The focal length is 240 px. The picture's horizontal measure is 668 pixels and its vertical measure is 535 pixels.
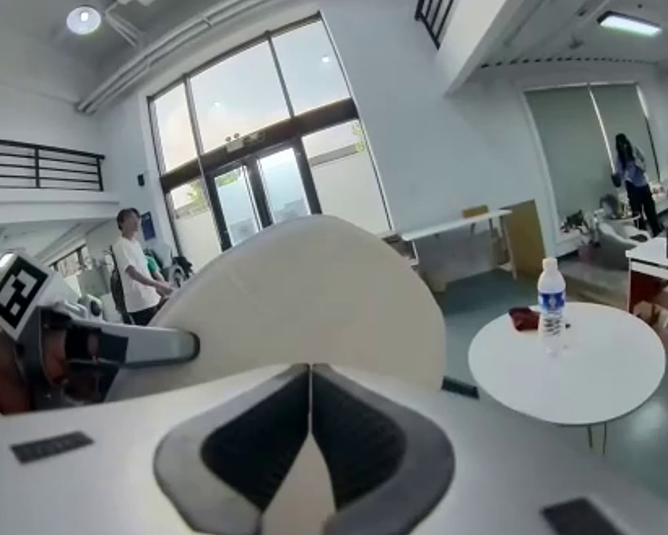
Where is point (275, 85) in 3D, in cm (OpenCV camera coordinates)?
(-81.8, -268.4, 300.3)

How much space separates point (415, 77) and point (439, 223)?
1.92 meters

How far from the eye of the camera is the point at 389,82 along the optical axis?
8.653 feet

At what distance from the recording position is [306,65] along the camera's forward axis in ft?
9.57

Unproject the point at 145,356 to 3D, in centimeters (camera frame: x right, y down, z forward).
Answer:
(-13.7, 6.9, 14.8)

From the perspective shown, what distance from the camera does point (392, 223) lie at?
2986mm

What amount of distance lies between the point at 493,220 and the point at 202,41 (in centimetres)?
494.1

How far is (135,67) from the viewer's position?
247.1cm

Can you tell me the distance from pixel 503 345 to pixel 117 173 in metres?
5.15

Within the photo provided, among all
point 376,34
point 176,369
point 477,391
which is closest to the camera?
point 176,369

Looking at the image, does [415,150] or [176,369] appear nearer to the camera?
[176,369]

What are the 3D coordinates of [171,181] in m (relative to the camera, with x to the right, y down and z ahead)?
(-2.595, -1.360, 3.295)

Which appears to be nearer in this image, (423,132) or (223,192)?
(423,132)

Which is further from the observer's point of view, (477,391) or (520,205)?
(520,205)

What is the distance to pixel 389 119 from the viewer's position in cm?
274.2

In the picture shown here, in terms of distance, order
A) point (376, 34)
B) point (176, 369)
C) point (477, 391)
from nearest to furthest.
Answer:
point (176, 369), point (477, 391), point (376, 34)

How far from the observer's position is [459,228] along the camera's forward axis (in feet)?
8.90

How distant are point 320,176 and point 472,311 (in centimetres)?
244.6

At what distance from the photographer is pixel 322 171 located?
3213 mm

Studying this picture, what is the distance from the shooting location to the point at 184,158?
3.27 metres

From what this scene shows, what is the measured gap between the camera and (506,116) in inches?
101.50

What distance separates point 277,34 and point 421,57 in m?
2.25

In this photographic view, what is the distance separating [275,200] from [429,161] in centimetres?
211.3
